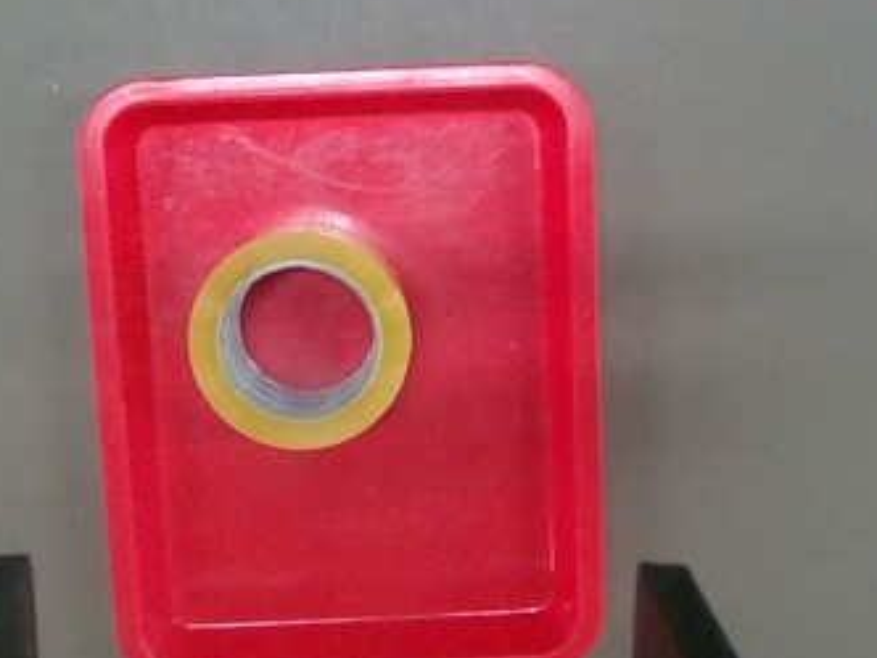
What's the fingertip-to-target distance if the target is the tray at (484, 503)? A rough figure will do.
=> The gap between the jaw tips and the tray at (484, 503) is about 43 centimetres.
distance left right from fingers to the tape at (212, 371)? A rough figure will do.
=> The TCP must translate sideways to align with the tape at (212, 371), by 9 centimetres to the left.
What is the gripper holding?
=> The gripper isn't holding anything.
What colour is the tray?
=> Red.
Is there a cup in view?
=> No, there is no cup in view.
